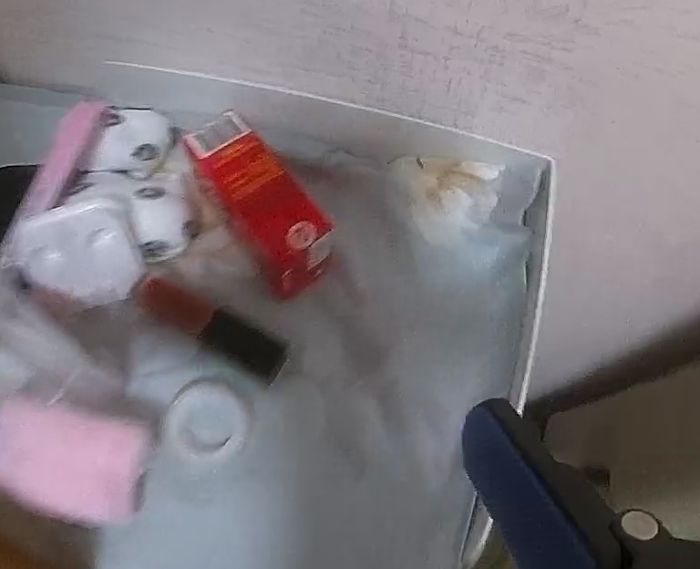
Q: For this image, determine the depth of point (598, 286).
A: Point (598, 286) sits about 360 millimetres away.
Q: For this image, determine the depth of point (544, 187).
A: Point (544, 187) sits about 258 millimetres away.
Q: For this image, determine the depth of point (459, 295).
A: Point (459, 295) sits about 271 millimetres away.
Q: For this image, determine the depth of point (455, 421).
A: Point (455, 421) sits about 250 millimetres away.
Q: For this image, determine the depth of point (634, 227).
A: Point (634, 227) sits about 291 millimetres away.
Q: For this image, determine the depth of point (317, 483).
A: Point (317, 483) sits about 238 millimetres away.
